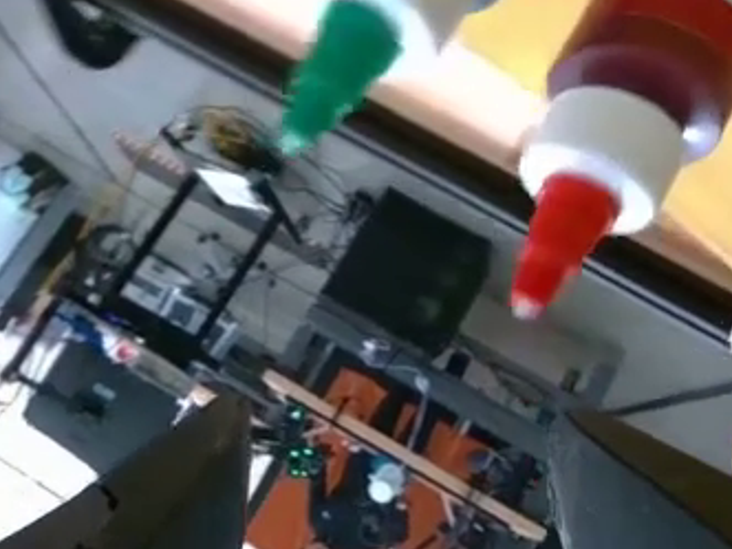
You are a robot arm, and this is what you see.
The correct sideways move for the gripper to avoid the red squeeze bottle is to the left.
On the horizontal axis of the image, the gripper is positioned relative to the white cap seen at column 607, row 140 on the left.
